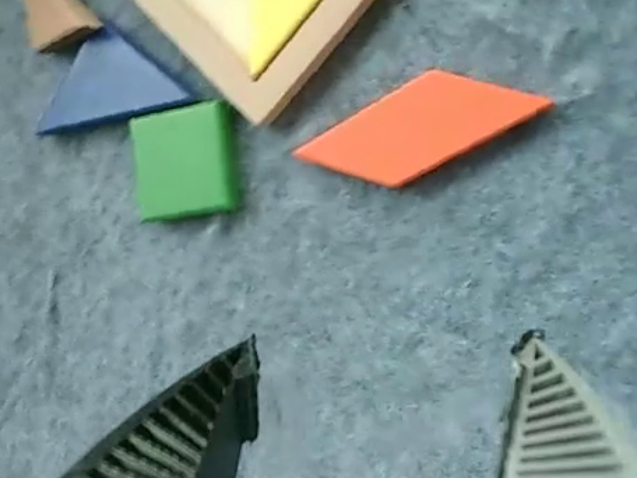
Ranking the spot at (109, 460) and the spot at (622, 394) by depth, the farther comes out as the spot at (622, 394).
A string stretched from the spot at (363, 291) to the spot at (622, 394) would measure 3.1 inches.
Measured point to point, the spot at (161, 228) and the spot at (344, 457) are 4.0 inches apart.
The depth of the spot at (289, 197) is 8.2 inches.
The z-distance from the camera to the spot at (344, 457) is 8.3 inches.
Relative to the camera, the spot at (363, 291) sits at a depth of 8.0 inches.
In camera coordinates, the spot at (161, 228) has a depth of 8.7 inches.
